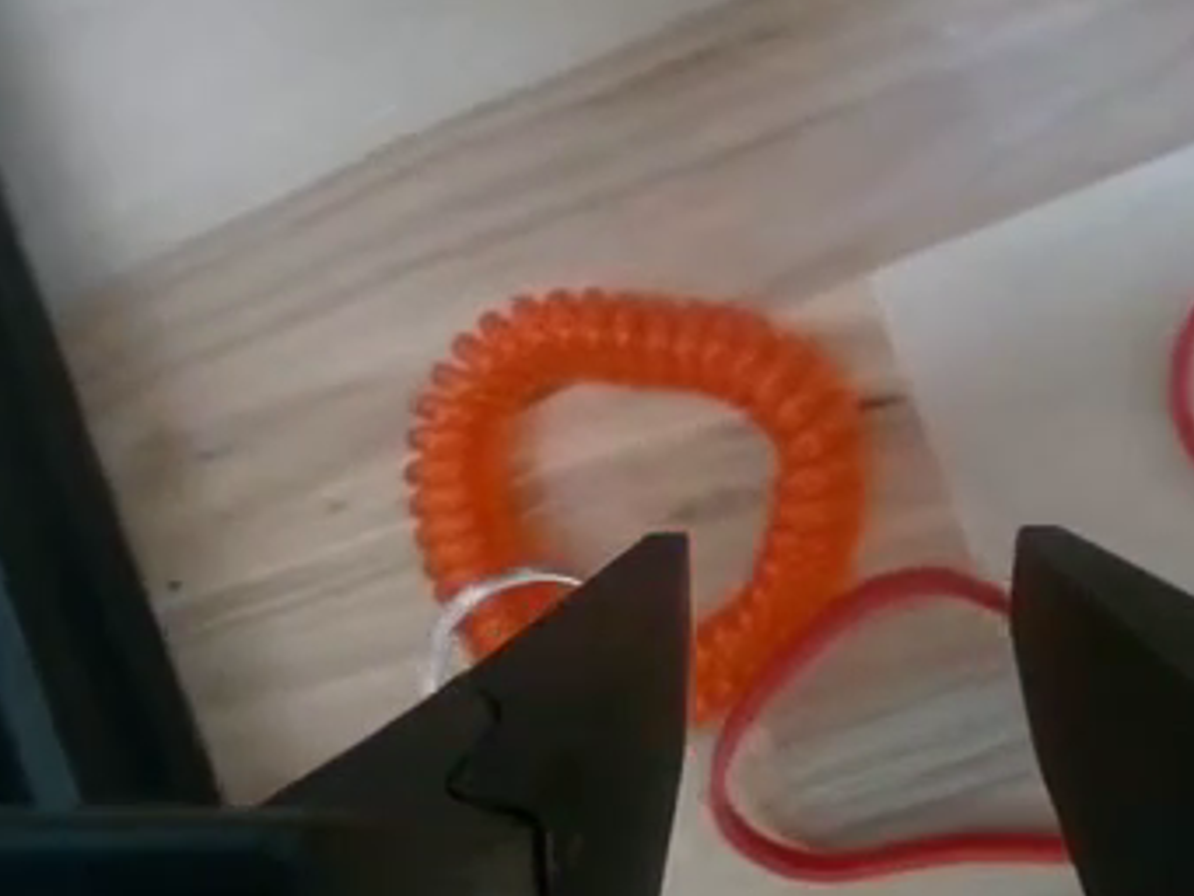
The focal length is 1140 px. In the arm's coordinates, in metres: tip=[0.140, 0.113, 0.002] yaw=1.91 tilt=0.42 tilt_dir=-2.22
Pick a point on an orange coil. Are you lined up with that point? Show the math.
Orange coil: pixel (568, 337)
Where the gripper would land: (888, 552)
Error right in the picture ≈ -0.035 m
Error up in the picture ≈ 0.024 m
Picture right, in the arm's axes = (cos(yaw), sin(yaw)) = (cos(1.91), sin(1.91)) = (-0.333, 0.943)
Picture up, in the arm's axes = (-sin(yaw), cos(yaw)) = (-0.943, -0.333)
Move = error right × picture right + error up × picture up = -0.035 × (-0.333, 0.943) + 0.024 × (-0.943, -0.333) = (-0.011, -0.041) m
Goal = tip + move = (0.140, 0.113) + (-0.011, -0.041) = (0.129, 0.072) m
Length of the move = √((-0.011)² + (-0.041)²) = 0.042 m
Lined up (within 0.02 m)? 0.042 ≥ 0.02, so no
